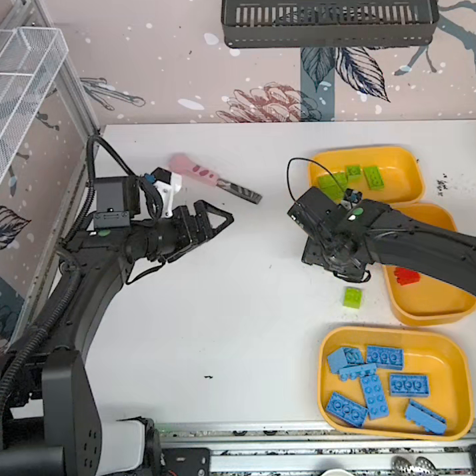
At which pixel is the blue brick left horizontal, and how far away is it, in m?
(341, 407), 0.790 m
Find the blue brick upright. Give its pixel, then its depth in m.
(376, 404), 0.799 m
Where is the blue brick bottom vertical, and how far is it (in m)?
(353, 372), 0.823 m
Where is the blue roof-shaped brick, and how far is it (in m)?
(339, 358), 0.831 m
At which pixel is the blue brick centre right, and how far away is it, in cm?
(403, 385), 81.3 cm
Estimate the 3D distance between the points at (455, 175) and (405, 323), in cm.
41.1
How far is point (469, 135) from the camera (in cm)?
126.6
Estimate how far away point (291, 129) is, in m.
1.28
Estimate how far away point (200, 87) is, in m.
1.22
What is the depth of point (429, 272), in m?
0.60
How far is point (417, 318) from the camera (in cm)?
85.4
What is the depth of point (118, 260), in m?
0.60
